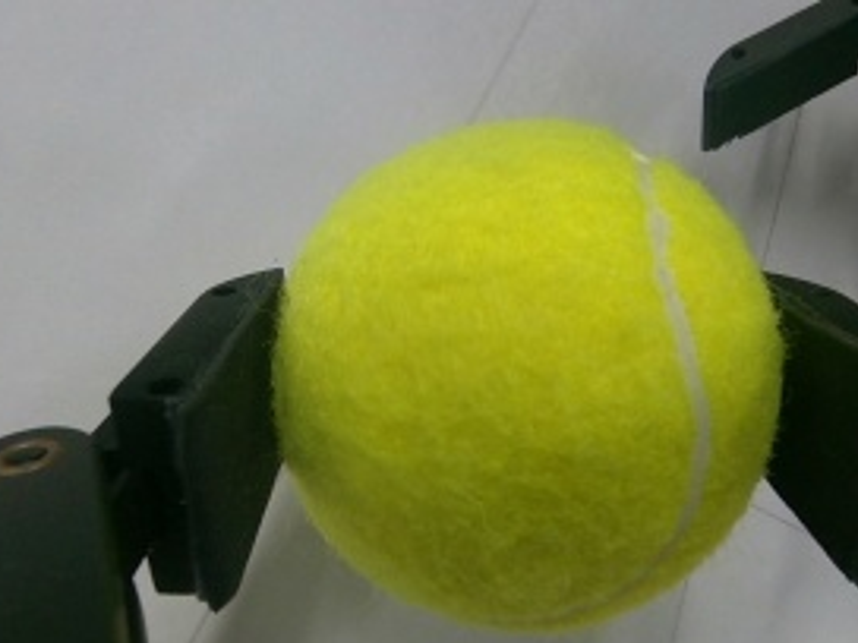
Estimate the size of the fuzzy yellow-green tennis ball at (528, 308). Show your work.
Physical size: about 6.6 cm
Edge pixels: (528, 124), (528, 628)
Apparent size = 628 - 124 = 504 px
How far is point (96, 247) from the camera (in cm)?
14.4
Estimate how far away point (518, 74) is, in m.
0.198
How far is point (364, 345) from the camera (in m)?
0.082
